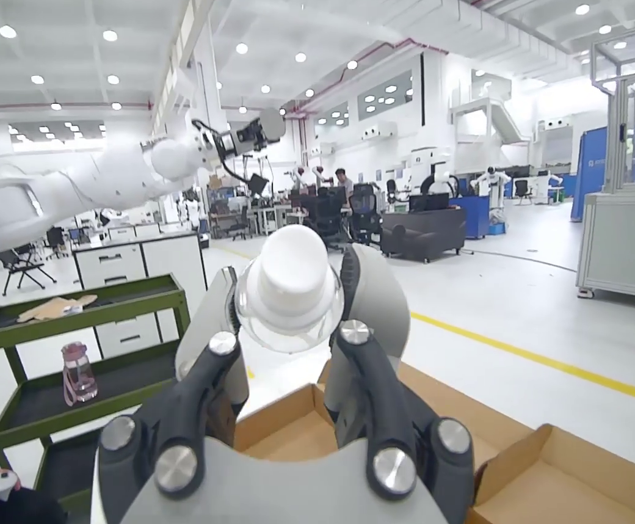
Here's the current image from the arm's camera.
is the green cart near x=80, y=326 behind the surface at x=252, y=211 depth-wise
no
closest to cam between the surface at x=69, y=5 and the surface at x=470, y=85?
the surface at x=69, y=5
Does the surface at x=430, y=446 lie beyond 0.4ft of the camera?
no
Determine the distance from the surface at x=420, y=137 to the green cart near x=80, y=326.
21.9ft
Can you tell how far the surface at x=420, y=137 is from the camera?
20.3ft
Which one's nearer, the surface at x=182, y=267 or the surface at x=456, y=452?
the surface at x=456, y=452
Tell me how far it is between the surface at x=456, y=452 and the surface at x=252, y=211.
21.1ft
